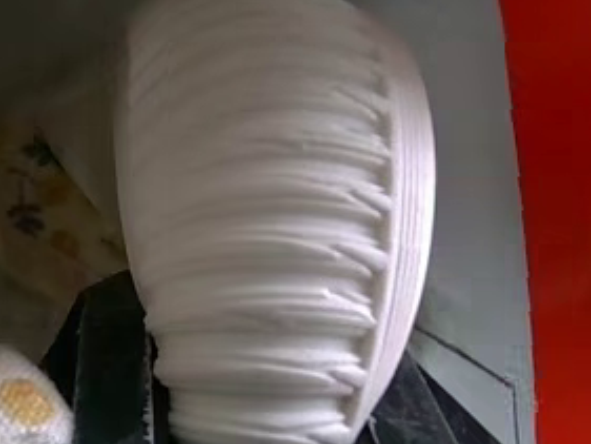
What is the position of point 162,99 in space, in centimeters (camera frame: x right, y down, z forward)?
(-1.1, -1.0, 7.1)

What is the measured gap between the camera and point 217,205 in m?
0.067

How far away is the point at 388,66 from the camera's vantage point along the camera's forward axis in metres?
0.072

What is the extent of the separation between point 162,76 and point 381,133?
1.9cm

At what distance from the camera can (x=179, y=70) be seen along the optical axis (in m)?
0.071

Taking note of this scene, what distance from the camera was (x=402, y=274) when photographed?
0.222 ft

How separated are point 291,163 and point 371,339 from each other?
0.050 feet

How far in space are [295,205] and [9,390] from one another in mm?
27

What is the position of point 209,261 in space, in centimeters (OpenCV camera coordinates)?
(-0.7, 0.3, 6.6)

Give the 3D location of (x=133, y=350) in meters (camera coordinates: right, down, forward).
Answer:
(-0.014, 0.011, 0.070)

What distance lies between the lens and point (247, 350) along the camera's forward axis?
6.5cm

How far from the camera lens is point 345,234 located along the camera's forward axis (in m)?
0.066

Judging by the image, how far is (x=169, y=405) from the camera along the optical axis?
0.222 ft

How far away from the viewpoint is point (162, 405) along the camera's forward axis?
67 mm

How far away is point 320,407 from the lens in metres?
0.066
